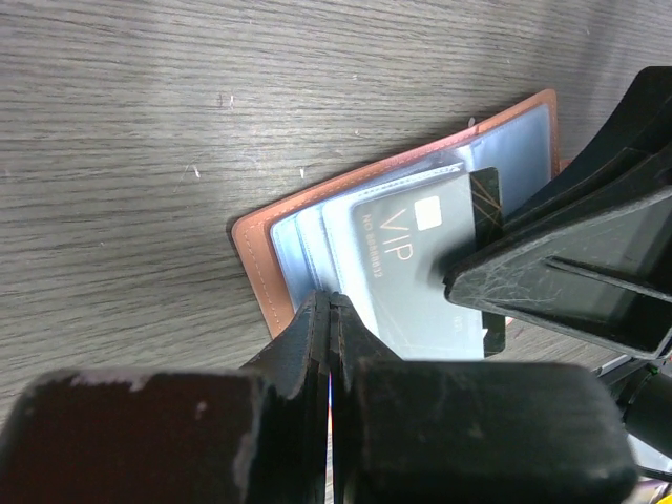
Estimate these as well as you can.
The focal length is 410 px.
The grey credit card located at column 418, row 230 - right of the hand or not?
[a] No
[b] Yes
b
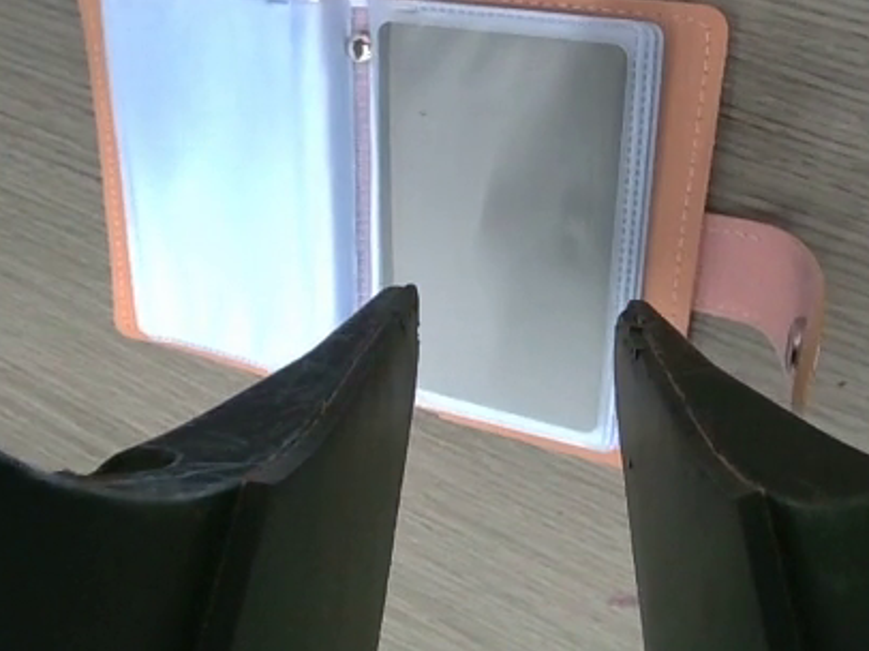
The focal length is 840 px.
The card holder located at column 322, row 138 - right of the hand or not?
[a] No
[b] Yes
a
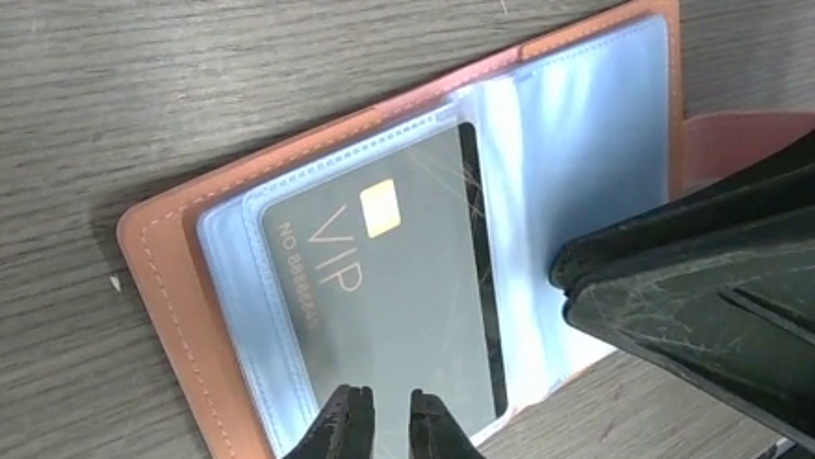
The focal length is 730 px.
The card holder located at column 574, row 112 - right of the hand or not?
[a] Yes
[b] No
a
